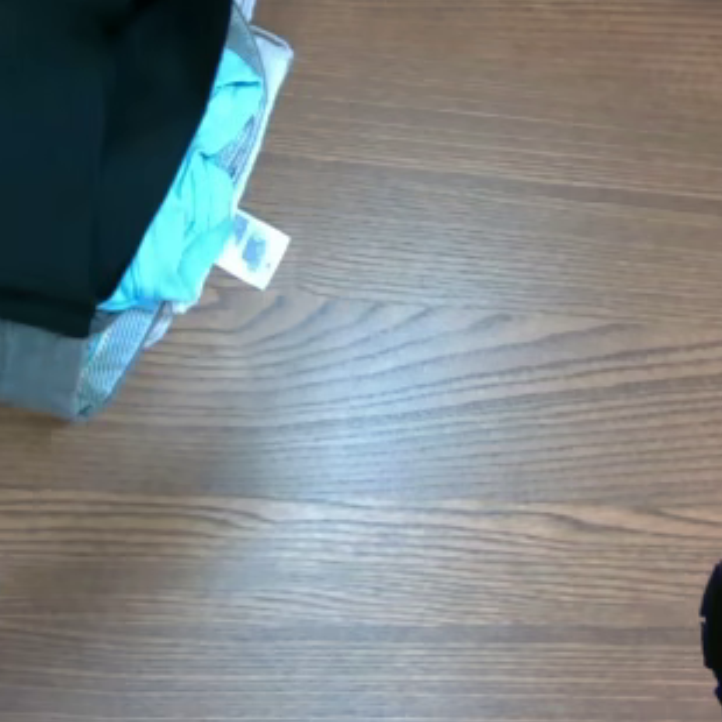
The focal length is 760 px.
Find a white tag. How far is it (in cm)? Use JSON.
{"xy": [252, 255], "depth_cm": 46.2}
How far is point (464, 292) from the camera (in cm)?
48.7
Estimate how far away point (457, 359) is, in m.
0.478
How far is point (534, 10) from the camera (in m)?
0.531
